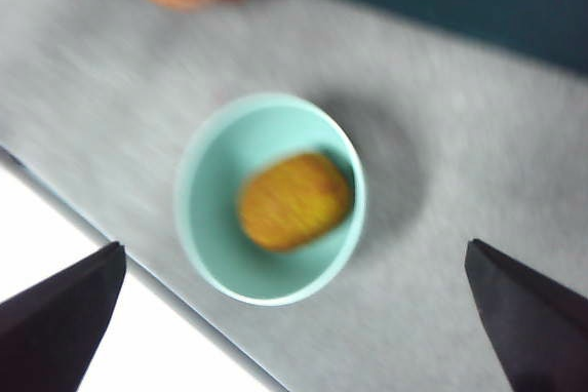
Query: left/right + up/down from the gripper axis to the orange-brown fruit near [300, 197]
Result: Go 0.1 in right and 2.2 in down.
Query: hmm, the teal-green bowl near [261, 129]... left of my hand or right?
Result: The teal-green bowl near [261, 129]? left.
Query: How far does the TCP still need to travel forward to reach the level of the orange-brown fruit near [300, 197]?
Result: About 5.4 in.
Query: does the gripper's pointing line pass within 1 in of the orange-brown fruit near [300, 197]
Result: no
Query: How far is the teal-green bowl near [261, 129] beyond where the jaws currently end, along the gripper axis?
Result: Approximately 7.1 in.
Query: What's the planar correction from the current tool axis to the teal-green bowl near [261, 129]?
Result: It's 0.9 in left and 1.1 in down in the gripper's frame.
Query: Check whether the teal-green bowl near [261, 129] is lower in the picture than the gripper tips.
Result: No.
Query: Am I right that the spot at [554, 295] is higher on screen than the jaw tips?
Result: No.
